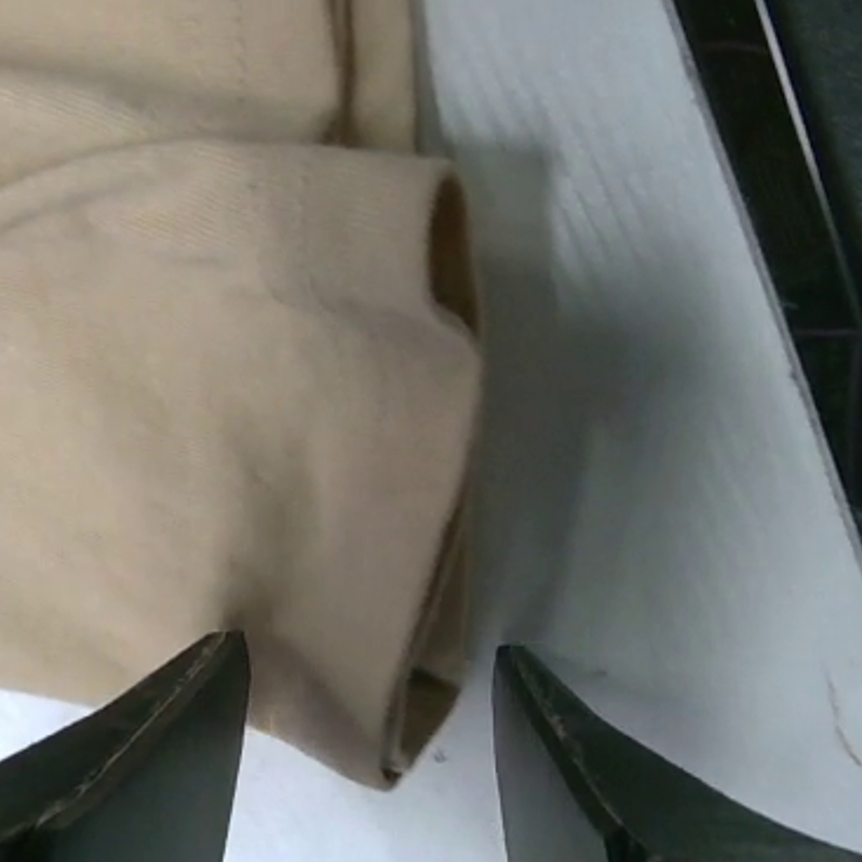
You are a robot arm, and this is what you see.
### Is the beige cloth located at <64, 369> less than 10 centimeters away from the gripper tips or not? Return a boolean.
True

